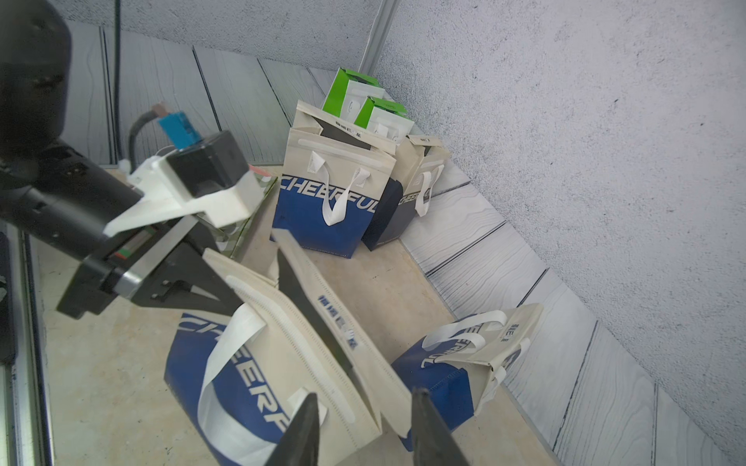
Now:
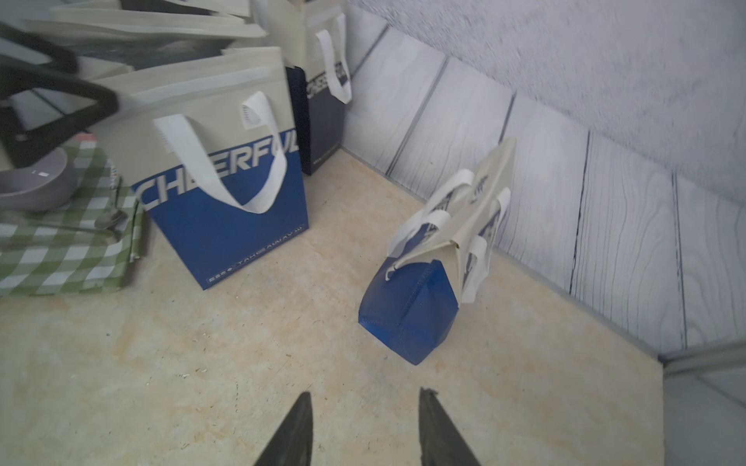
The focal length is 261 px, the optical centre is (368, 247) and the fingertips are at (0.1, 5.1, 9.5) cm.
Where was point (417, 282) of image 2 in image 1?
[442, 379]
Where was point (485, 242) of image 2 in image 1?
[505, 373]
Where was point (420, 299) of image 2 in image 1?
[438, 394]
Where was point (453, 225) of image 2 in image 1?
[489, 351]
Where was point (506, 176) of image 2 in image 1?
[530, 331]
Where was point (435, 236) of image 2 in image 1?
[473, 353]
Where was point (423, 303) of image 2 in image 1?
[440, 398]
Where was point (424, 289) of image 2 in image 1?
[444, 387]
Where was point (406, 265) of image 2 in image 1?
[441, 362]
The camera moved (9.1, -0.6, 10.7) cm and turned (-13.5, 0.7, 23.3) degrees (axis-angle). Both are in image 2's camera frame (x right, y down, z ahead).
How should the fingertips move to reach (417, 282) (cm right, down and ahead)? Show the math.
Same point in image 1: (442, 379)
Lens distortion: small
Corrected for the turn = (442, 379) rotated by (13.5, -0.7, -23.3) degrees = (465, 275)
Disparity in x = 465 - 417 = 48 px
Pixels from centre = 465 - 368 = 97 px
Depth = (focal length * move right - pixels from centre * move ahead) / disparity = (261 * 9.1 - 97 * 10.7) / 48 = (2375.1 - 1037.9) / 48 = 1337.2 / 48 = 27.9 cm
Right of the camera ≈ 5.3 cm
Down from the camera ≈ 3.5 cm
From the fingertips = (right, down, depth) - fingertips = (5.3, 3.5, 27.9) - (0.1, 5.1, 9.5) = (5.2, -1.6, 18.4) cm
Between the fingers? no
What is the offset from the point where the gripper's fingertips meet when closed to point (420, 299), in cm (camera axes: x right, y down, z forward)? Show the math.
Same point in image 1: (438, 394)
Lens distortion: small, but non-square pixels can throw off triangulation
Depth ≈ 29.7 cm
Right of the camera ≈ 5.9 cm
Down from the camera ≈ 5.6 cm
From the fingertips = (right, down, depth) - fingertips = (5.9, 5.6, 29.7) - (0.1, 5.1, 9.5) = (5.8, 0.5, 20.2) cm
Between the fingers? no
